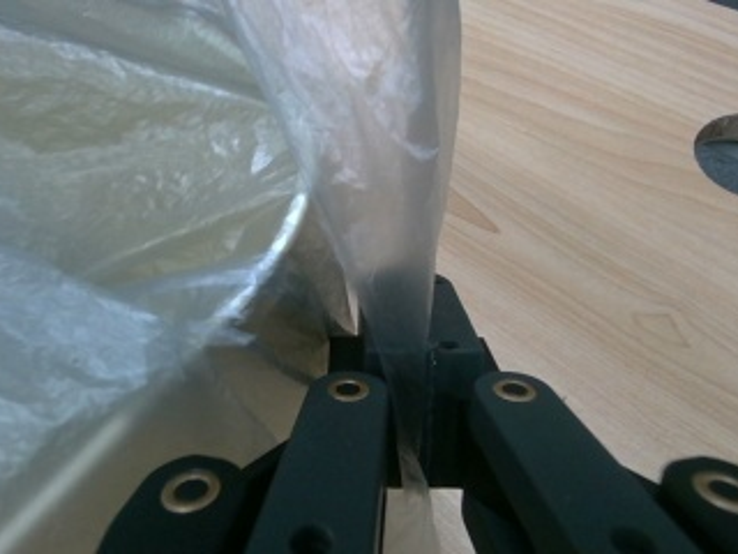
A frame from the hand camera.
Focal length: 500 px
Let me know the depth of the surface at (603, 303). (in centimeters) 20 cm
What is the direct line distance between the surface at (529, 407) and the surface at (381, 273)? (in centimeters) 4 cm
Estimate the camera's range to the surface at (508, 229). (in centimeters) 22 cm
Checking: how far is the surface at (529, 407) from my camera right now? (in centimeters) 7 cm
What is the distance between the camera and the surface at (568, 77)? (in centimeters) 26 cm
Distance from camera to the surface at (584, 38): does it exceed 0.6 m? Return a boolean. false
